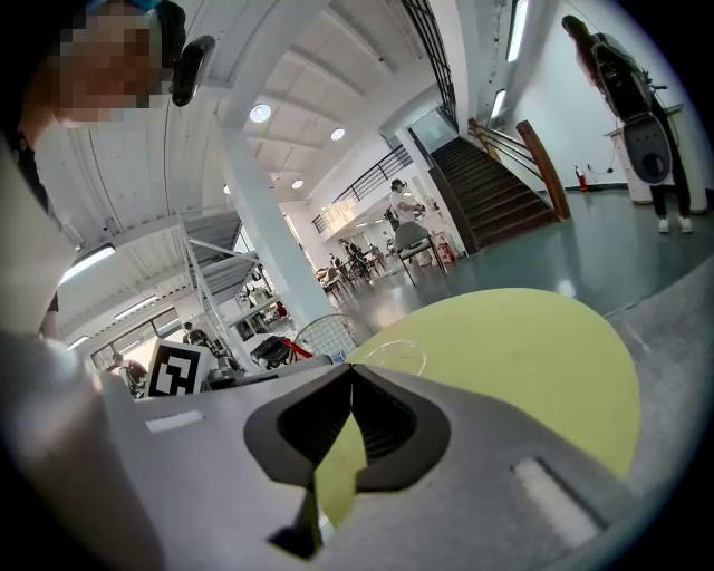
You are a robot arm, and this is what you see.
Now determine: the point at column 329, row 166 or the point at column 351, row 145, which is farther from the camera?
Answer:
point at column 329, row 166
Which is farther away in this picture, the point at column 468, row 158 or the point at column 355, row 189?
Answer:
point at column 355, row 189
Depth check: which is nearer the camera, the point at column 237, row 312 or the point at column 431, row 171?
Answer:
point at column 431, row 171
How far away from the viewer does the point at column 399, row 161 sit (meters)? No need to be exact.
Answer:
5.2
